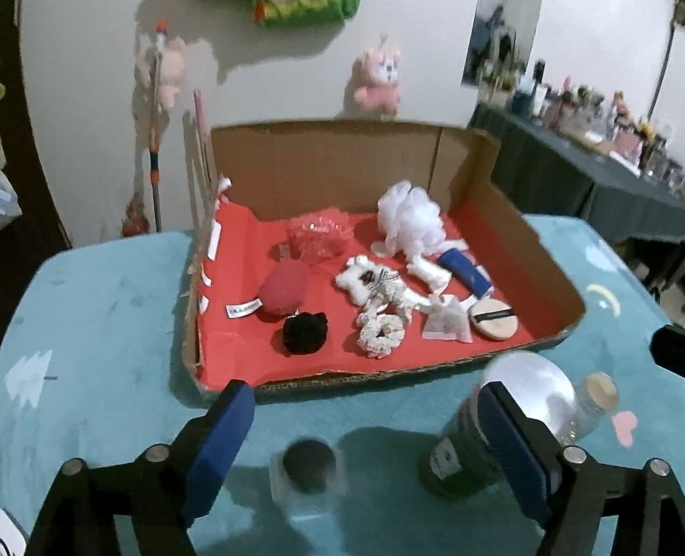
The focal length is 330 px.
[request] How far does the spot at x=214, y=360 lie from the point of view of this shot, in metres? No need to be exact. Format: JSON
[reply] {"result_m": 0.25}
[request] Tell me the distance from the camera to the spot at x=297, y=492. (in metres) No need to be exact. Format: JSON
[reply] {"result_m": 0.14}
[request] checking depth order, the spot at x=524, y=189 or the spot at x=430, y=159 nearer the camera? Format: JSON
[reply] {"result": "spot at x=430, y=159"}
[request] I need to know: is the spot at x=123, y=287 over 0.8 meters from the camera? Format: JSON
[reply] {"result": false}
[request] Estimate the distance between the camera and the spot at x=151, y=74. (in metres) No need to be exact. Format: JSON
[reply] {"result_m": 0.79}
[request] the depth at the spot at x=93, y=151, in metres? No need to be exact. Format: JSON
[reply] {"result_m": 0.96}
